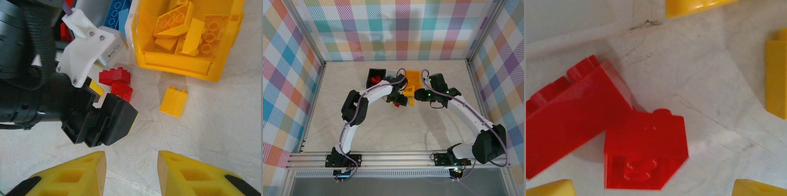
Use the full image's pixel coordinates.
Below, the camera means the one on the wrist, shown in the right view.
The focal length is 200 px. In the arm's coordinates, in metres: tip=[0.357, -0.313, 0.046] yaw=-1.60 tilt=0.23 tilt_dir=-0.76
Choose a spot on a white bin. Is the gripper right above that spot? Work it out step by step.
White bin: pixel (557, 19)
Where the gripper would land: (651, 180)
Error right in the image ≈ -0.028 m
Error up in the image ≈ 0.068 m
Image right, in the arm's axes = (cos(yaw), sin(yaw)) = (cos(-1.60), sin(-1.60)) = (-0.029, -1.000)
Image up, in the arm's axes = (-sin(yaw), cos(yaw)) = (1.000, -0.029)
Move = error right × image right + error up × image up = -0.028 × (-0.029, -1.000) + 0.068 × (1.000, -0.029) = (0.069, 0.026) m
New position = tip + move = (0.357, -0.313) + (0.069, 0.026) = (0.426, -0.287) m
Length of the move = √(0.069² + 0.026²) = 0.074 m
Lined up (within 0.02 m)? 0.074 ≥ 0.02, so no
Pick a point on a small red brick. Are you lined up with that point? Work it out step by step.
Small red brick: pixel (645, 154)
Where the gripper would land: (651, 180)
Error right in the image ≈ -0.005 m
Error up in the image ≈ 0.025 m
Image right, in the arm's axes = (cos(yaw), sin(yaw)) = (cos(-1.60), sin(-1.60)) = (-0.029, -1.000)
Image up, in the arm's axes = (-sin(yaw), cos(yaw)) = (1.000, -0.029)
Move = error right × image right + error up × image up = -0.005 × (-0.029, -1.000) + 0.025 × (1.000, -0.029) = (0.025, 0.004) m
New position = tip + move = (0.357, -0.313) + (0.025, 0.004) = (0.382, -0.309) m
Length of the move = √(0.025² + 0.004²) = 0.025 m
Lined up (within 0.02 m)? 0.025 ≥ 0.02, so no
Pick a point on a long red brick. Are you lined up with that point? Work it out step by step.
Long red brick: pixel (561, 123)
Where the gripper would land: (651, 180)
Error right in the image ≈ -0.033 m
Error up in the image ≈ 0.037 m
Image right, in the arm's axes = (cos(yaw), sin(yaw)) = (cos(-1.60), sin(-1.60)) = (-0.029, -1.000)
Image up, in the arm's axes = (-sin(yaw), cos(yaw)) = (1.000, -0.029)
Move = error right × image right + error up × image up = -0.033 × (-0.029, -1.000) + 0.037 × (1.000, -0.029) = (0.038, 0.032) m
New position = tip + move = (0.357, -0.313) + (0.038, 0.032) = (0.395, -0.281) m
Length of the move = √(0.038² + 0.032²) = 0.050 m
Lined up (within 0.02 m)? 0.050 ≥ 0.02, so no
